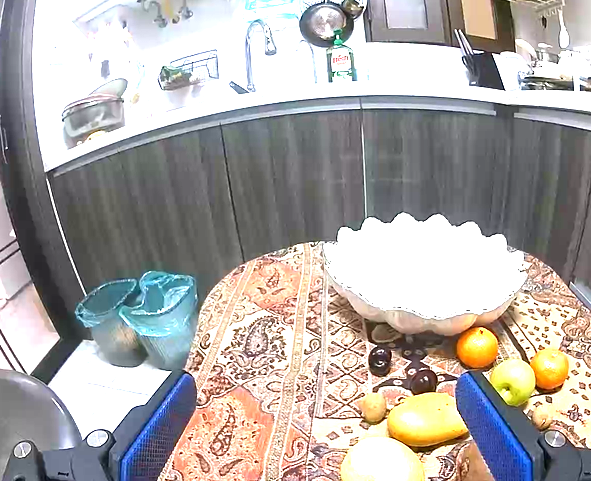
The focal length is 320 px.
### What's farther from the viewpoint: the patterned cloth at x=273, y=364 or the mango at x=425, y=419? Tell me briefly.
The patterned cloth is further away.

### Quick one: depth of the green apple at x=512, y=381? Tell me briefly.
Maybe 21.0 cm.

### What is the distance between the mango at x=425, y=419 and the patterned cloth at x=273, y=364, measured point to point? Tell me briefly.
About 17.7 cm apart.

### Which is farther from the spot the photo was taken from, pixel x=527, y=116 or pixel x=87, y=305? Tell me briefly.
Pixel x=87, y=305 is more distant.

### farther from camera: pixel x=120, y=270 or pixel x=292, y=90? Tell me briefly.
I'd go with pixel x=120, y=270.

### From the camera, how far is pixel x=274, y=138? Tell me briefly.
86.0 cm from the camera.

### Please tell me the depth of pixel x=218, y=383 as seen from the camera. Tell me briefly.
That's 30.9 cm.

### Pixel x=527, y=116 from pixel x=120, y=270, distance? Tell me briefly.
Just about 146.6 cm.

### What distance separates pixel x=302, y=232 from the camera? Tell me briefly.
Around 96.0 cm.

